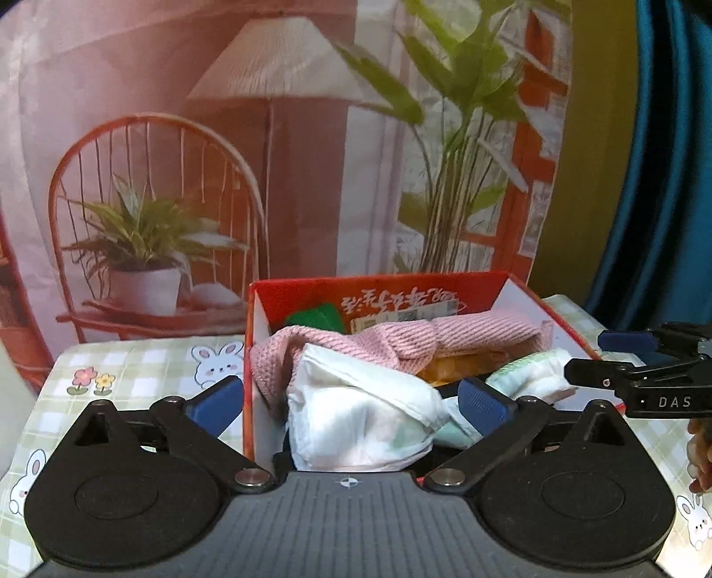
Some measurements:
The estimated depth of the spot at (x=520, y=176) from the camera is 47.8 cm.
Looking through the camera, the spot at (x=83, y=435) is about 6.6 cm away.
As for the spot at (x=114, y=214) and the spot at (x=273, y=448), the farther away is the spot at (x=114, y=214).
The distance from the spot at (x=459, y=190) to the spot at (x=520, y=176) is 12.2 cm.
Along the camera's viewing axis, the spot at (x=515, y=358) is 27.3 cm out.
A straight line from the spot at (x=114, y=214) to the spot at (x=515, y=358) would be 56.1 cm long.
